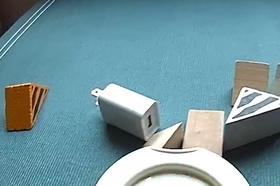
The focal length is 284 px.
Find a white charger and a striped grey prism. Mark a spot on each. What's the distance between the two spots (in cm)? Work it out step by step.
White charger: pixel (126, 111), depth ≈ 19.8 cm
Striped grey prism: pixel (257, 115), depth ≈ 18.4 cm
Gap in the image plane ≈ 8.9 cm
Depth gap = 19.8 − 18.4 = 1.4 cm
Distance = √(gap in the image plane² + depth gap²) = √(8.9² + 1.4²) = 9.0 cm
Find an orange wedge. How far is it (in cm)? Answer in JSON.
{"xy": [25, 106], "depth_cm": 22.9}
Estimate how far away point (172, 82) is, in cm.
25.9
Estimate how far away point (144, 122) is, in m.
0.196
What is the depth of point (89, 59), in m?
0.300
